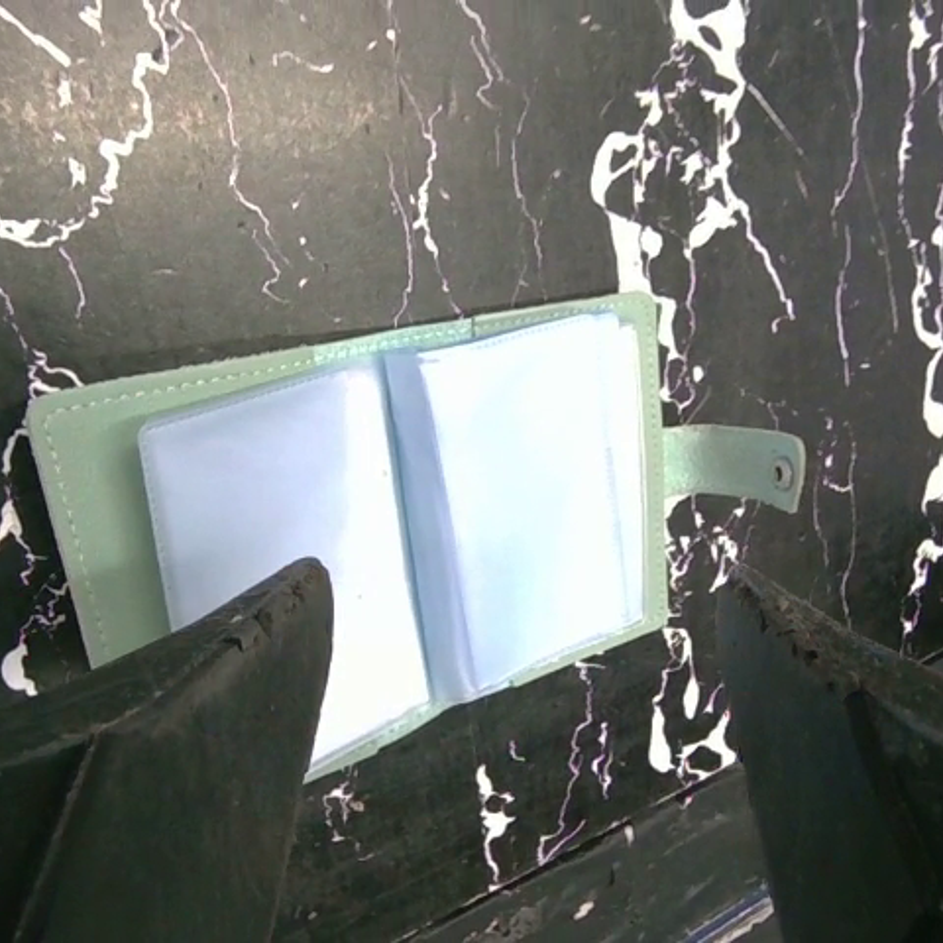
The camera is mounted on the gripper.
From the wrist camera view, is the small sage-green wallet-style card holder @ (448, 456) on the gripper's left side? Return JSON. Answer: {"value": true}
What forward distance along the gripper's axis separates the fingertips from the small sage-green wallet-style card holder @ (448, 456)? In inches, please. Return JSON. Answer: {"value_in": 2.2}
